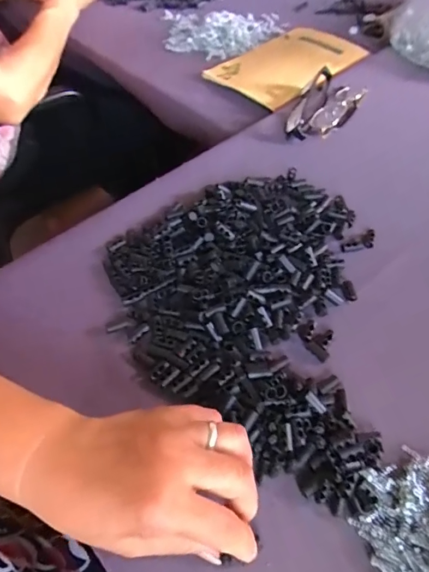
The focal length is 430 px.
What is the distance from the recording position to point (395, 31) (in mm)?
653

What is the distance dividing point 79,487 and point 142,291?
17.9 cm

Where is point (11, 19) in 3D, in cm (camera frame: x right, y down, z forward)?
(-38.0, -49.8, 80.6)

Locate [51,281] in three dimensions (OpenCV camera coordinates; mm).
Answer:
(-146, -4, 386)

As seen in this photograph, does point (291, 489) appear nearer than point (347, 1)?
Yes

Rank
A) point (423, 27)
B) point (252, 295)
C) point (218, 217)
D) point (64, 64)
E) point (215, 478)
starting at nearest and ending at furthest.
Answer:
point (215, 478) → point (252, 295) → point (218, 217) → point (423, 27) → point (64, 64)

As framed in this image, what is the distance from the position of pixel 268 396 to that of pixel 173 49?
616 mm

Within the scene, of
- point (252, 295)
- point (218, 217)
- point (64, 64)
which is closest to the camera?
point (252, 295)

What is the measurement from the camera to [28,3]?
2.549ft

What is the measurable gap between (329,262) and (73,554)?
1.060 ft

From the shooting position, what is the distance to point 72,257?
0.402 metres

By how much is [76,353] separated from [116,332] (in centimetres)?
3.6

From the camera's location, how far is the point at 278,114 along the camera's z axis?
538 millimetres

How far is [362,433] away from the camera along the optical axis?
30.7 centimetres

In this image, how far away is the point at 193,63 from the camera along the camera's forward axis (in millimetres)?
669

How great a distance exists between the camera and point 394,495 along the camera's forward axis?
0.285 m

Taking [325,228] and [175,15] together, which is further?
[175,15]

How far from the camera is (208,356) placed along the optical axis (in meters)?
0.342

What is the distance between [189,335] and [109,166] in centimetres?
55.5

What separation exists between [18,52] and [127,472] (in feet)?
2.046

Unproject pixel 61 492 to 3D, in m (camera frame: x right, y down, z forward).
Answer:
(-0.083, 0.112, 0.233)

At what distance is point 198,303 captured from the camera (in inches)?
14.15

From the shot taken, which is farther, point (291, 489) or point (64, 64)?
point (64, 64)
